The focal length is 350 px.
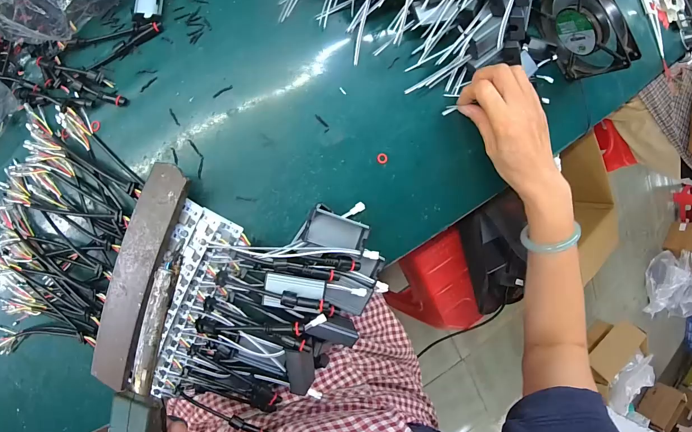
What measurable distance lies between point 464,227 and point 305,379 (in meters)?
0.41

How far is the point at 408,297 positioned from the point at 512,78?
1.822ft

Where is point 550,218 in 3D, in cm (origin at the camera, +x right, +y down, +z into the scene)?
(20.5, 0.3, 30.6)

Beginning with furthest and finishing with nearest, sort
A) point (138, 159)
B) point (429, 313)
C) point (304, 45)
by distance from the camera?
1. point (429, 313)
2. point (304, 45)
3. point (138, 159)

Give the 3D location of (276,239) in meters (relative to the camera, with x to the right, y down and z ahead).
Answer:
(-0.061, 0.020, 0.302)

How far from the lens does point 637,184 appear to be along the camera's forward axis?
1.49 m

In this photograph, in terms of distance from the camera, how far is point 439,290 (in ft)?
1.98

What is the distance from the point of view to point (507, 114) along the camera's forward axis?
0.28m

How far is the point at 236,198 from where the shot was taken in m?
0.29

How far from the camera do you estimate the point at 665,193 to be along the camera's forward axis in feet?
5.10

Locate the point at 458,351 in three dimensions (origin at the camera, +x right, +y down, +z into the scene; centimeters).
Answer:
(42.0, 51.4, 119.5)

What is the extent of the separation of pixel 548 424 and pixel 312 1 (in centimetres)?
43.6

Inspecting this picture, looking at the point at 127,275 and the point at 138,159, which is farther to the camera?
the point at 138,159

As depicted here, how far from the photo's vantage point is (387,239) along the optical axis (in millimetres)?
329

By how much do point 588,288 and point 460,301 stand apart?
4.136 feet

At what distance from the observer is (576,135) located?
1.271ft

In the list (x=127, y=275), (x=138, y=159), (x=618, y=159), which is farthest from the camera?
(x=618, y=159)

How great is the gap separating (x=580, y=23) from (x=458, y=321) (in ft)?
1.80

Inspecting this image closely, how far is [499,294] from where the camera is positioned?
62.6 cm

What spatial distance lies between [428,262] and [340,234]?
1.113 ft

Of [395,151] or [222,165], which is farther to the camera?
[395,151]

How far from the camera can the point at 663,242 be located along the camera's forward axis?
1.56 meters
